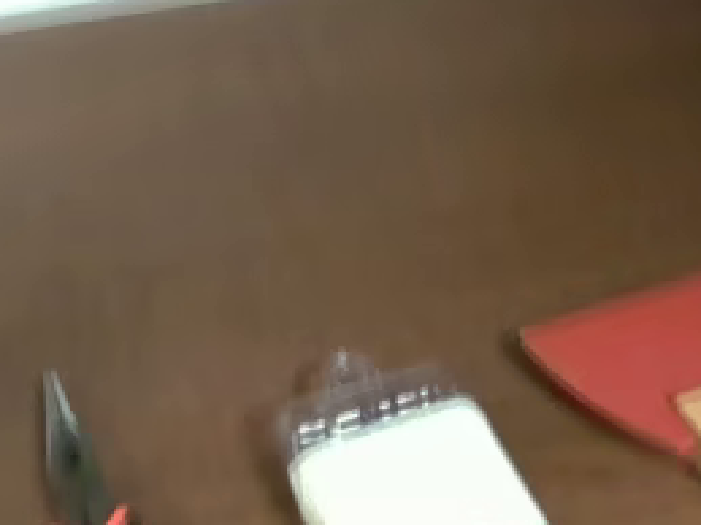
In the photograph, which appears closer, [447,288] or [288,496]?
[288,496]

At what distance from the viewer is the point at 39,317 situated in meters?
0.372

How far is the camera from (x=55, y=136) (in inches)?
18.49

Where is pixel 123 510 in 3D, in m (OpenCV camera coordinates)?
(-0.079, 0.086, 0.294)

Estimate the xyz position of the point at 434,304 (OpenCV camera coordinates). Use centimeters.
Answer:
(3.5, 1.9, 38.7)

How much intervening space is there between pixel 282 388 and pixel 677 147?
253mm

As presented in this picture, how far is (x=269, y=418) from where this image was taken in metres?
0.339

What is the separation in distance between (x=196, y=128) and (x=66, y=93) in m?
0.088

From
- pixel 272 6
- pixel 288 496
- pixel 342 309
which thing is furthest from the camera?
pixel 272 6

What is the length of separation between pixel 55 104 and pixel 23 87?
29mm

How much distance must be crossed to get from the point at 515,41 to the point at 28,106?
28.8 cm

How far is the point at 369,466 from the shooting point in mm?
293

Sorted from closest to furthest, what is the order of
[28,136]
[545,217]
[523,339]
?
[523,339] < [545,217] < [28,136]

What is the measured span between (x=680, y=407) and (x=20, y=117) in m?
0.365

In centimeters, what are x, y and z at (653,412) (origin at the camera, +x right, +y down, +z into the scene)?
(10.9, 5.6, 33.4)

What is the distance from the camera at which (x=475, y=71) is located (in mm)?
524

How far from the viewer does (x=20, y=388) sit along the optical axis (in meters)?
0.343

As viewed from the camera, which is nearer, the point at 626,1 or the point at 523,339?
the point at 523,339

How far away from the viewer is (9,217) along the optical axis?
419mm

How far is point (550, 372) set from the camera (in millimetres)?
347

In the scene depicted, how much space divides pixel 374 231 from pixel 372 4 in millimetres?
217

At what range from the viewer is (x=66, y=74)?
0.515 metres

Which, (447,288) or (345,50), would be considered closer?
(447,288)
